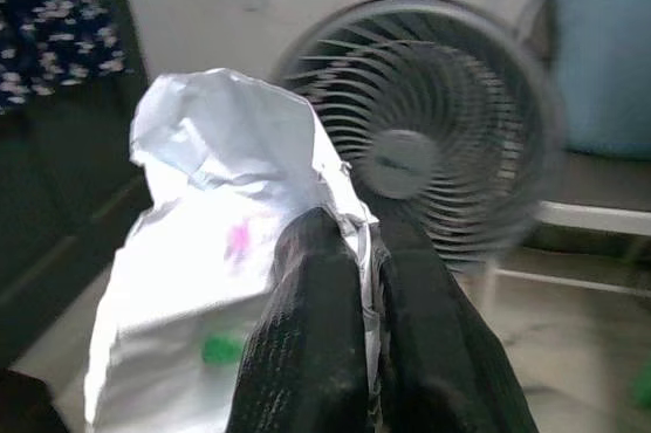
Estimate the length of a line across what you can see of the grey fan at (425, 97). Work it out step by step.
Real size ≈ 23.5 cm
Opposite edges: (355, 6), (527, 229)
Size in pixels = √((527 − 355)² + (229 − 6)²) = 282 px
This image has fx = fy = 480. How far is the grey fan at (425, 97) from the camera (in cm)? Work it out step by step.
Distance from the camera = focal length × real size / size in pixels = 480 × 23.5 / 282 = 40.0 cm
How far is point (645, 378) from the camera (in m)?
0.902
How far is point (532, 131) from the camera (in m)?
0.384
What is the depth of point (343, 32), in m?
0.380
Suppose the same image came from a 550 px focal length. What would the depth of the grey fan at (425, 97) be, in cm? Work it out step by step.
Distance from the camera = focal length × real size / size in pixels = 550 × 23.5 / 282 = 45.8 cm
